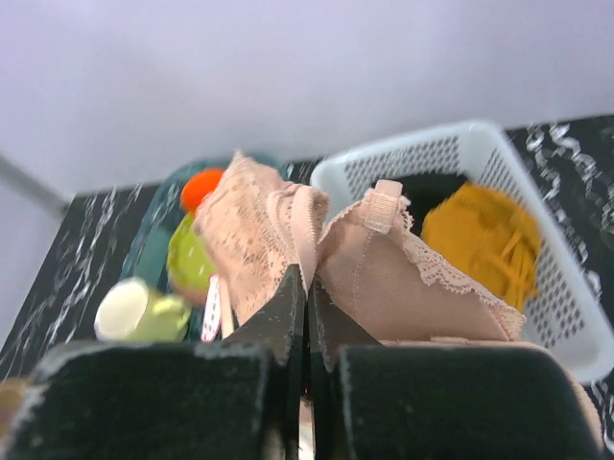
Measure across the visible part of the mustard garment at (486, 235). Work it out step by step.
Actual size: about 12.8 cm
Edge pixels: (443, 203), (534, 271)
Apparent size = sqrt((534 - 443)^2 + (271 - 203)^2) = 114 px
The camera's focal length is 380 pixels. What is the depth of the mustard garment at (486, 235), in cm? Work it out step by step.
Depth = focal length * actual size / apparent size = 380 * 12.8 / 114 = 42.7 cm
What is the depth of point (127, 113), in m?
0.638
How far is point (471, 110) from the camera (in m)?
0.597
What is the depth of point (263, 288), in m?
0.158
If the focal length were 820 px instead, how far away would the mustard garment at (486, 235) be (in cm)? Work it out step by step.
Depth = focal length * actual size / apparent size = 820 * 12.8 / 114 = 92.1 cm
